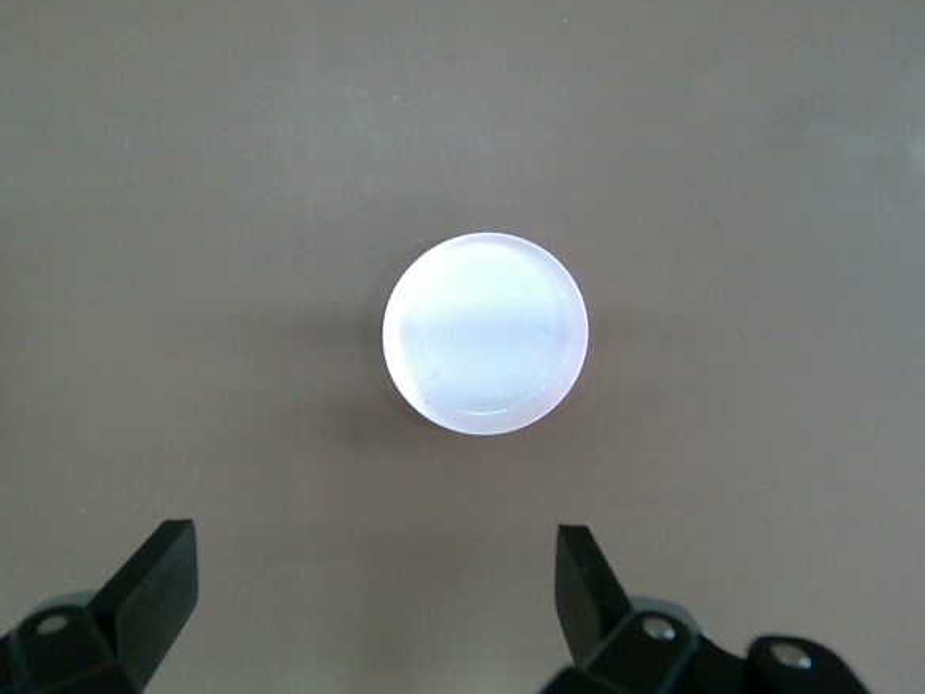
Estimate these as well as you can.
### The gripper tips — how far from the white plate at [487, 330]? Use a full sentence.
From the end effector fingertips to the white plate at [487, 330] it is 16.3 inches.

